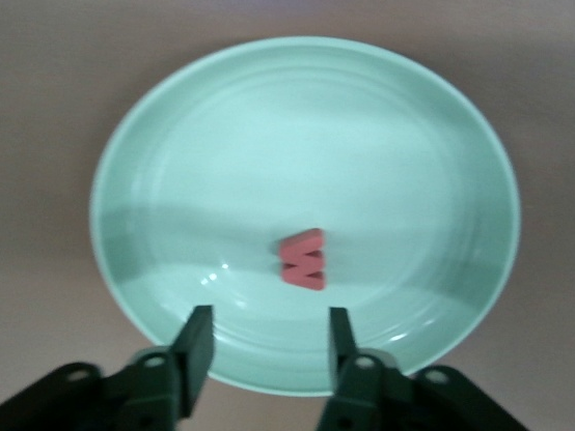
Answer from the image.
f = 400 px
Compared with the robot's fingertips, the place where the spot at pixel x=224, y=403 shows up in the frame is lower.
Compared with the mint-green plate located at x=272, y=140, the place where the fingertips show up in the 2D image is lower.
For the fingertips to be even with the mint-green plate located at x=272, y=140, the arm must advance 33 millimeters.
